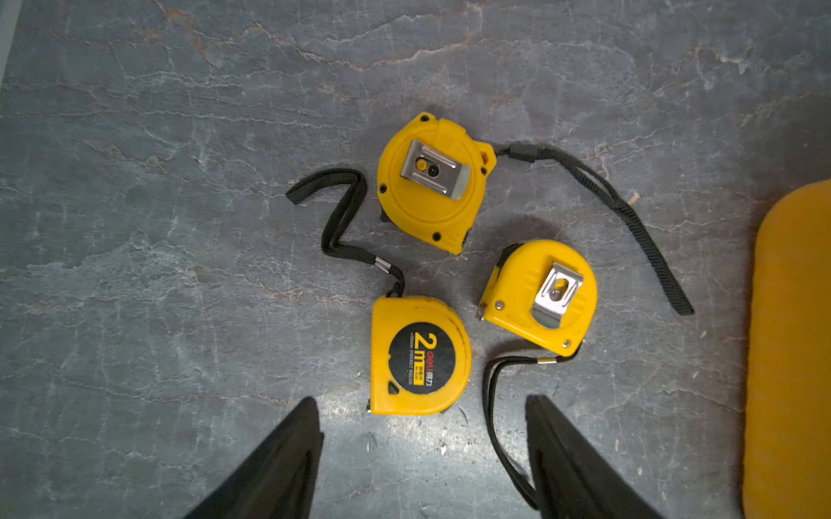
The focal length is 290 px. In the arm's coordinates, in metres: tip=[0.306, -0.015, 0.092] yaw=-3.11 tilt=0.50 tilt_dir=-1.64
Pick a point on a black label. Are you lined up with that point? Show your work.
Black label: pixel (422, 354)
Going straight down, the gripper lands at: (413, 357)
Gap right in the picture ≈ 0.004 m
Gap up in the picture ≈ 0.002 m
Picture right, in the arm's axes = (cos(yaw), sin(yaw)) = (cos(-3.11), sin(-3.11)) = (-1.000, -0.032)
Picture up, in the arm's axes = (-sin(yaw), cos(yaw)) = (0.032, -1.000)
Move = gap right × picture right + gap up × picture up = 0.004 × (-1.000, -0.032) + 0.002 × (0.032, -1.000) = (-0.004, -0.002) m
New position = tip + move = (0.306, -0.015) + (-0.004, -0.002) = (0.302, -0.017) m
Distance to move = √((-0.004)² + (-0.002)²) = 0.004 m
Lined up (within 0.02 m)? 0.004 < 0.02, so yes
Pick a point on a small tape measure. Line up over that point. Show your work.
Small tape measure: pixel (436, 166)
Going straight down, the gripper lands at: (413, 357)
Gap right in the picture ≈ 0.012 m
Gap up in the picture ≈ 0.094 m
Picture right, in the arm's axes = (cos(yaw), sin(yaw)) = (cos(-3.11), sin(-3.11)) = (-1.000, -0.032)
Picture up, in the arm's axes = (-sin(yaw), cos(yaw)) = (0.032, -1.000)
Move = gap right × picture right + gap up × picture up = 0.012 × (-1.000, -0.032) + 0.094 × (0.032, -1.000) = (-0.009, -0.094) m
New position = tip + move = (0.306, -0.015) + (-0.009, -0.094) = (0.297, -0.109) m
Distance to move = √((-0.009)² + (-0.094)²) = 0.094 m
Lined up already (within 0.02 m)? 0.094 ≥ 0.02, so no
